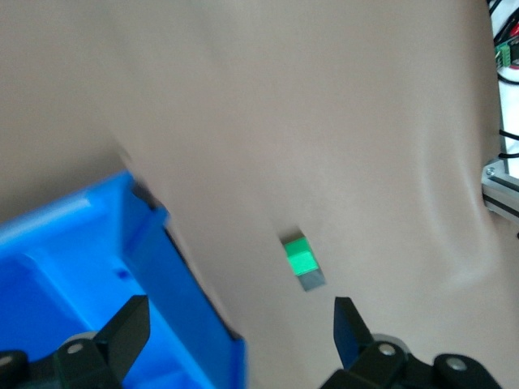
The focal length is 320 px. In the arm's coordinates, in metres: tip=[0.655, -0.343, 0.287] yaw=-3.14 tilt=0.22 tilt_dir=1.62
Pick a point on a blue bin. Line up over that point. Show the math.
Blue bin: at (96, 249)
Where the gripper would land: (251, 182)
Offset right in the image ≈ -0.234 m
Offset up in the image ≈ -0.100 m
Image right, in the arm's axes = (cos(yaw), sin(yaw)) = (cos(-3.14), sin(-3.14)) = (-1.000, -0.002)
Image up, in the arm's axes = (-sin(yaw), cos(yaw)) = (0.002, -1.000)
Move = offset right × image right + offset up × image up = -0.234 × (-1.000, -0.002) + (-0.100) × (0.002, -1.000) = (0.234, 0.100) m
Target = tip + move = (0.655, -0.343) + (0.234, 0.100) = (0.889, -0.243) m
Distance to move = √(0.234² + 0.100²) = 0.254 m
Lined up before moving (within 0.02 m)? 0.254 ≥ 0.02, so no
